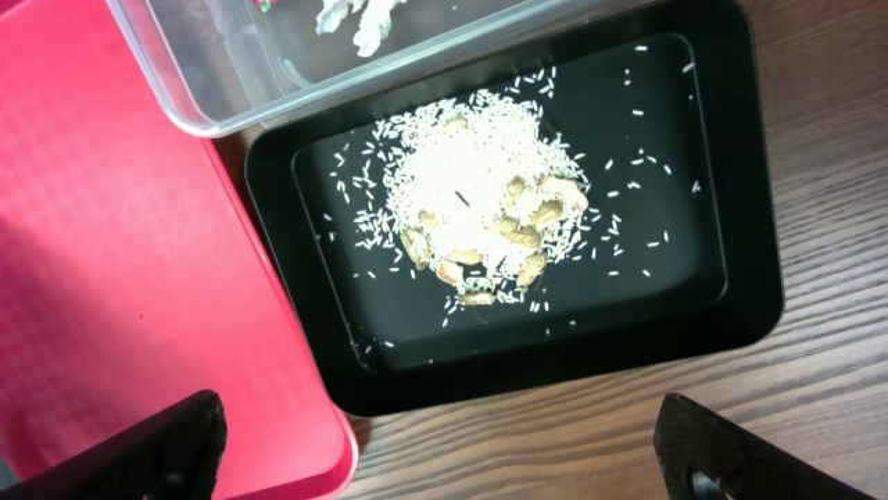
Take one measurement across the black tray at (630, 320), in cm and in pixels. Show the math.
Actual size ≈ 27.1 cm
Opposite edges: (274, 256), (767, 161)
Size in pixels = √((767 - 274)² + (256 - 161)²) = 502 px
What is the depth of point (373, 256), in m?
0.297
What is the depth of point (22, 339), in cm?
35.3
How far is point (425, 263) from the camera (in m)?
0.290
